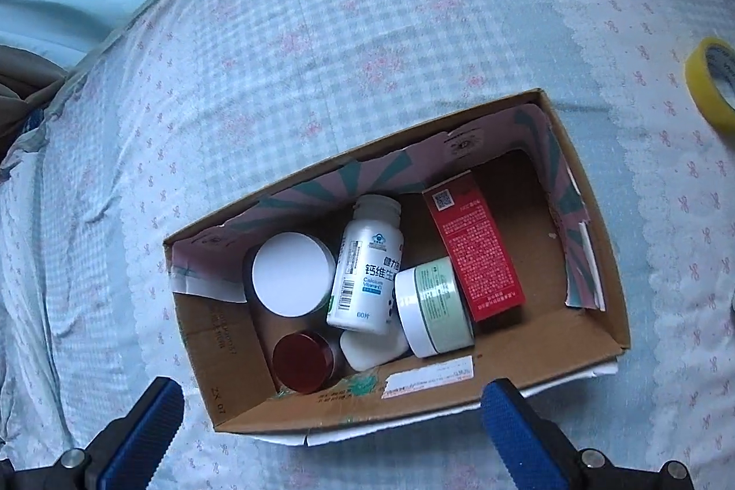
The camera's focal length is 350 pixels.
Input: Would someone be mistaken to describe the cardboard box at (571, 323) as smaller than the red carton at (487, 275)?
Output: Yes.
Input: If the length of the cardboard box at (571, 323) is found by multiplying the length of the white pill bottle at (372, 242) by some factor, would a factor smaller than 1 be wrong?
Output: Yes.
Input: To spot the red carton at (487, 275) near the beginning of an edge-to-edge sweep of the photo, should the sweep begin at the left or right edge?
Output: Right.
